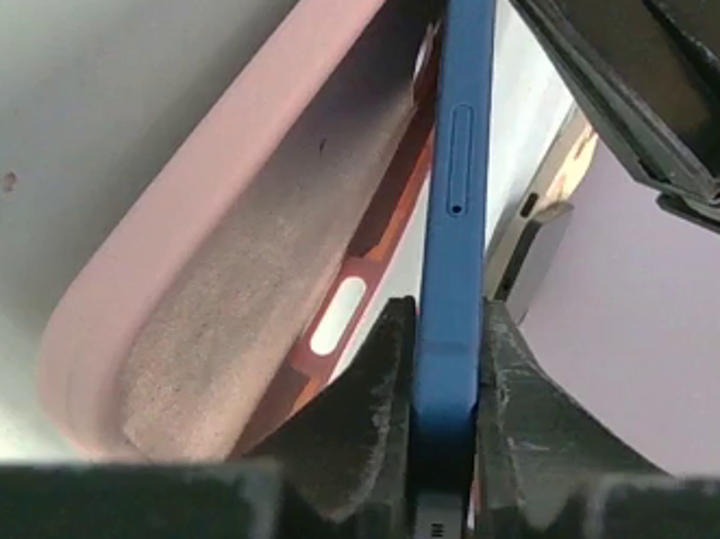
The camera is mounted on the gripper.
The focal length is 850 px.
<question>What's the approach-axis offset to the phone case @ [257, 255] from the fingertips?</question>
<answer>0.9 cm</answer>
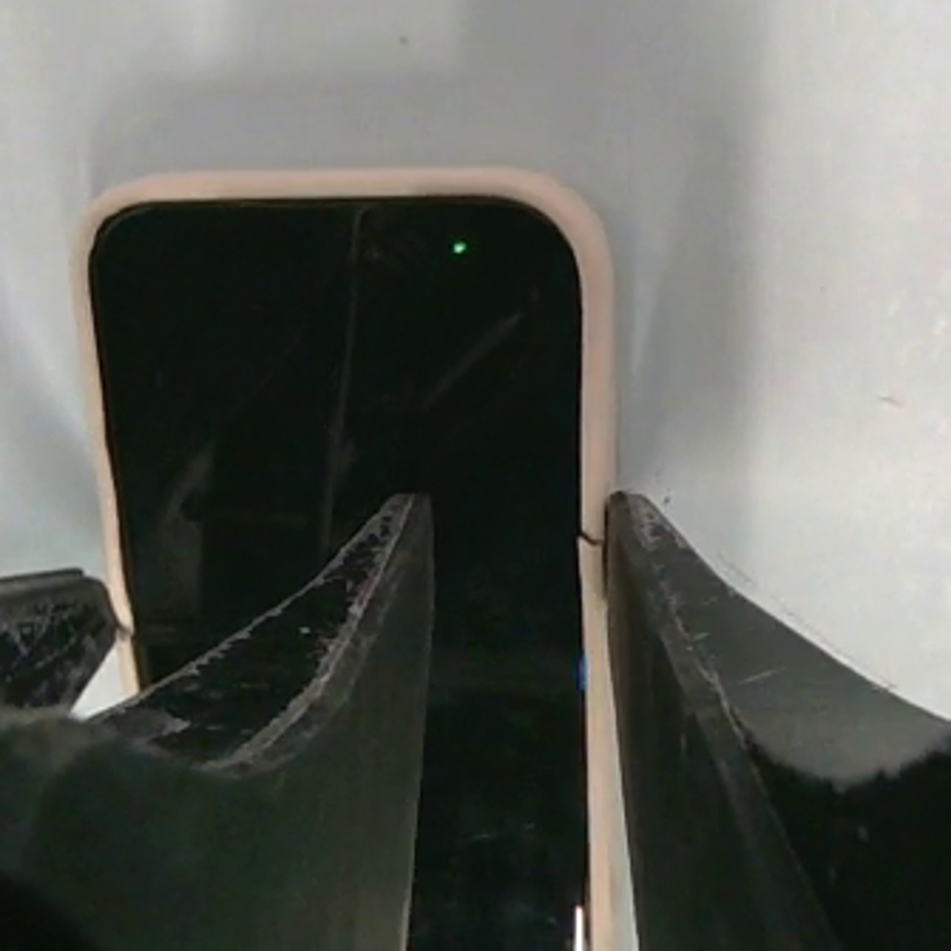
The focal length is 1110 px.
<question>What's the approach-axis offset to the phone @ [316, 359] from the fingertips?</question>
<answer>2.0 cm</answer>
